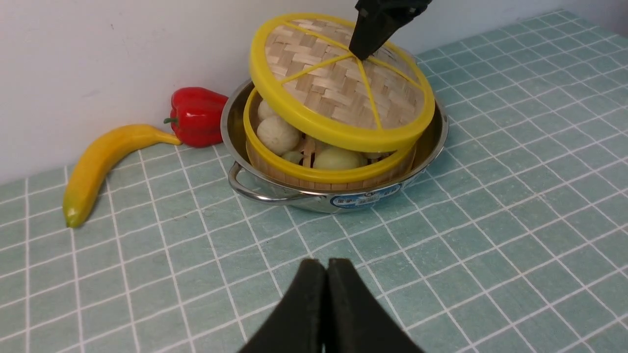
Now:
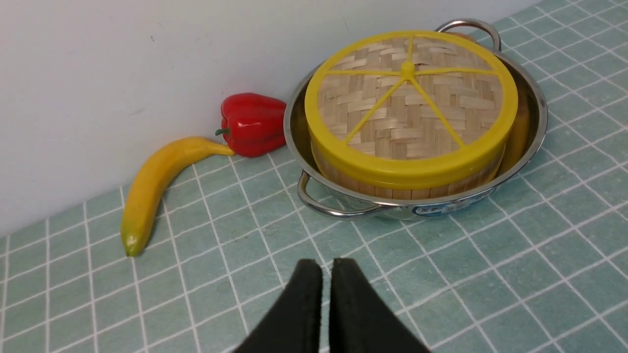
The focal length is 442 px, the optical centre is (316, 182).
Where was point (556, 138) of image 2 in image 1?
[465, 150]
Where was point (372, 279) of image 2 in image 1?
[298, 257]
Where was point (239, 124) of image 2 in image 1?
[187, 114]
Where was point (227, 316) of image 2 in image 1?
[161, 284]
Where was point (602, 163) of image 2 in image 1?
[501, 172]
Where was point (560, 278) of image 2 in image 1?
[457, 261]
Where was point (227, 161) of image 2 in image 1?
[173, 149]
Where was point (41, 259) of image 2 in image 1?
out of view
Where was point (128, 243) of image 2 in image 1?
[69, 214]
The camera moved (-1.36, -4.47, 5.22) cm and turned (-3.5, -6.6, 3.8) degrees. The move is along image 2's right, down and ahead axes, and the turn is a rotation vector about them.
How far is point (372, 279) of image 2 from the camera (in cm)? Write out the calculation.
Same point in image 1: (298, 257)
Lens distortion: small
Corrected for the turn = (298, 257) rotated by (3.5, 6.6, -3.8) degrees = (353, 229)
Shift in y = 229 − 279 = -50 px
Pixels from centre = 229 − 182 = 47 px
Depth = (focal length × move down − pixels from centre × move ahead) ÷ shift = (442 × (-4.47) − 47 × 5.22) ÷ (-50) = (-1975.74 − 245.34) ÷ (-50) = -2221.08 ÷ (-50) = 44.4 cm
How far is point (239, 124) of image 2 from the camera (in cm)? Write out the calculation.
Same point in image 1: (187, 114)
Lens distortion: small
Corrected for the turn = (187, 114) rotated by (3.5, 6.6, -3.8) degrees = (235, 95)
Shift in y = 95 − 124 = -29 px
Pixels from centre = 95 − 182 = -87 px
Depth = (focal length × move down − pixels from centre × move ahead) ÷ shift = (442 × (-4.47) − (-87) × 5.22) ÷ (-29) = (-1975.74 − (-454.14)) ÷ (-29) = -1521.6 ÷ (-29) = 52.5 cm
